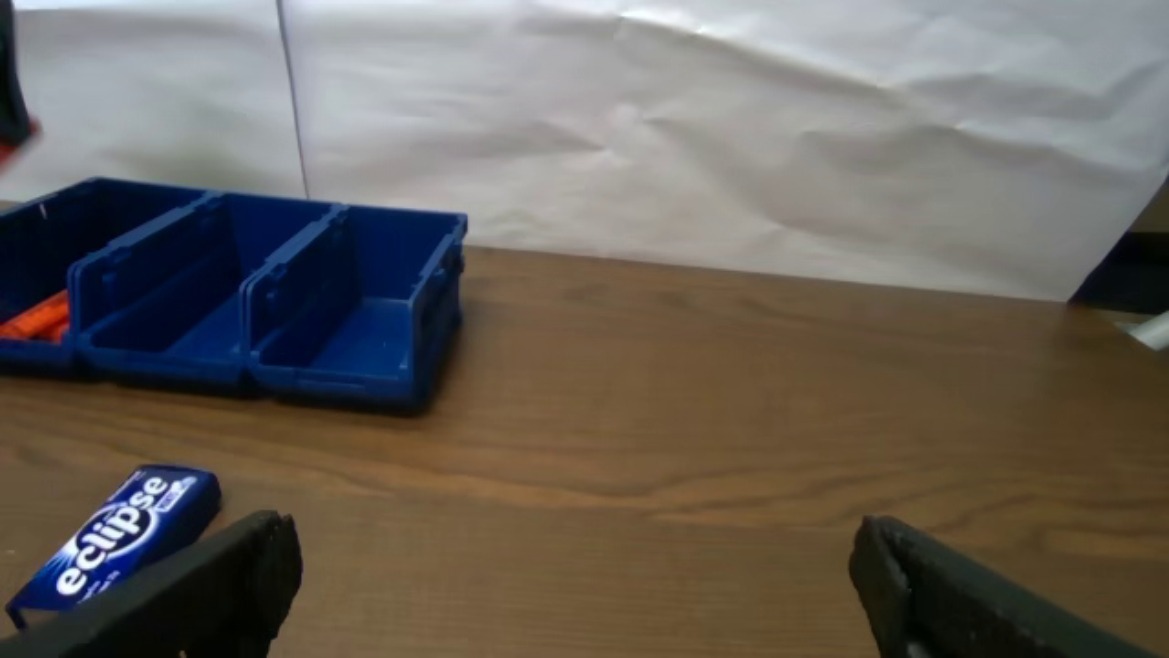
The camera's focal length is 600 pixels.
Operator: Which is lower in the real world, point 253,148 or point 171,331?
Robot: Point 171,331
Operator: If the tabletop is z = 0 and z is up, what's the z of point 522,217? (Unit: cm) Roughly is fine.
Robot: 5 centimeters
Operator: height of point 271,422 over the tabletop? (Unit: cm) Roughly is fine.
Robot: 0 centimeters
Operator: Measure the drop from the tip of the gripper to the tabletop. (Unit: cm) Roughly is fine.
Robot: 17 centimeters
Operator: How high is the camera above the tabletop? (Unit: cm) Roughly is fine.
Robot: 25 centimeters
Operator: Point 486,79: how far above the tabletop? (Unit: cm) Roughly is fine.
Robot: 17 centimeters
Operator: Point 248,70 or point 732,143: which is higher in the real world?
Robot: Point 248,70
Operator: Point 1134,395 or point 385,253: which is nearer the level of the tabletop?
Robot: Point 1134,395
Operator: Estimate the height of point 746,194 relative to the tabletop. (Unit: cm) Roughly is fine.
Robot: 9 centimeters
